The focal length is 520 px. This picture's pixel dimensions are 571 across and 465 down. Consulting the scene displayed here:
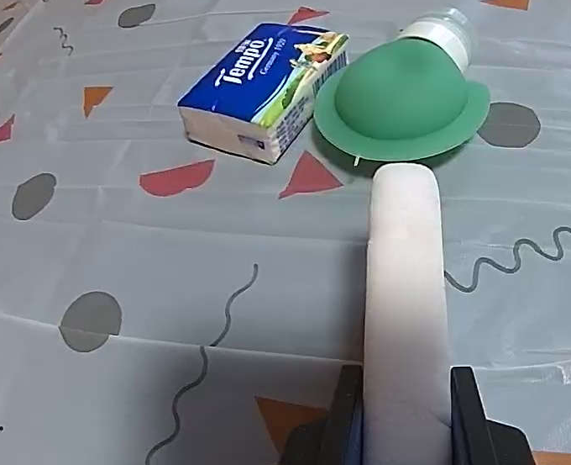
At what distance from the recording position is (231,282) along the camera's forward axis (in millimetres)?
198

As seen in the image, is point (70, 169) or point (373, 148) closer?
point (373, 148)

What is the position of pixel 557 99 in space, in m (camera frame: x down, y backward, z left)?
(-0.065, -0.214, -0.126)

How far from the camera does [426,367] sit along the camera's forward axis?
0.101m

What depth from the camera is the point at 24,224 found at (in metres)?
0.249

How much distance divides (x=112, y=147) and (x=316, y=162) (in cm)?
11.8

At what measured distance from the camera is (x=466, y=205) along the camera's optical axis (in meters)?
0.193

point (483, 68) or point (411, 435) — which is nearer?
point (411, 435)

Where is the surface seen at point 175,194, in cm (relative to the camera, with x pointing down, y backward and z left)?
(-1.7, -23.4, 5.1)

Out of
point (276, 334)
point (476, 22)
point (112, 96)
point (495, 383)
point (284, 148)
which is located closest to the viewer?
point (495, 383)

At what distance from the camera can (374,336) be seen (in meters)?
0.109

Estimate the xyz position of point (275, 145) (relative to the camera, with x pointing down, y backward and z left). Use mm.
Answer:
(-37, -223, 5)

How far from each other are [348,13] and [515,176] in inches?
6.26

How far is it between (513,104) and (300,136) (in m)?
0.101

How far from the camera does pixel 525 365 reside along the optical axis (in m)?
0.149

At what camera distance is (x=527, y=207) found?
185mm

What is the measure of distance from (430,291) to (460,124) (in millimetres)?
105

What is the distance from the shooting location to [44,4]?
456mm

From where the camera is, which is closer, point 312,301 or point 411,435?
point 411,435

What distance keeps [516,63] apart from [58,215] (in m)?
0.246

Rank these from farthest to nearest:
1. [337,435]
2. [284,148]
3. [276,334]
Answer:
[284,148]
[276,334]
[337,435]

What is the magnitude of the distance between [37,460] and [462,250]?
0.599 feet

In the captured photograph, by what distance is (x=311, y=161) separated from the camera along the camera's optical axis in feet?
0.743
